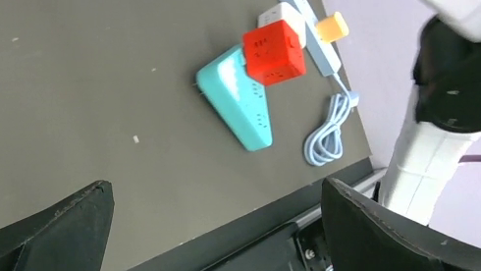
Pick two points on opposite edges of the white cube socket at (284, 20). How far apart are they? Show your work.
Real span ~ 6.8 cm
Opposite edges: (266, 11), (305, 31)
Span in the image = sqrt((305 - 266)**2 + (31 - 11)**2) = 44 px
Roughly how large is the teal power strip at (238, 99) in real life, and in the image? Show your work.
Real span ~ 12.9 cm
Opposite edges: (215, 59), (265, 147)
Span in the image = sqrt((265 - 215)**2 + (147 - 59)**2) = 101 px
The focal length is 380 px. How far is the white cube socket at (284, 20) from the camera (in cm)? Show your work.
Distance = focal length * real span / span in the image = 380 * 6.8 / 44 = 58.7 cm
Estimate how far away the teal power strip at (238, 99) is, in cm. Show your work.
Distance = focal length * real span / span in the image = 380 * 12.9 / 101 = 48.5 cm
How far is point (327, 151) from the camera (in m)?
0.634
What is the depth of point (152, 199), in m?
0.391
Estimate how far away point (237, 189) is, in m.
0.481
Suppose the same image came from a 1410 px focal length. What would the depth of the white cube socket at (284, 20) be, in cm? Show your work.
Distance = focal length * real span / span in the image = 1410 * 6.8 / 44 = 217.9 cm
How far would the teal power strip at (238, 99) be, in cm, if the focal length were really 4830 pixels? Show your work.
Distance = focal length * real span / span in the image = 4830 * 12.9 / 101 = 616.9 cm
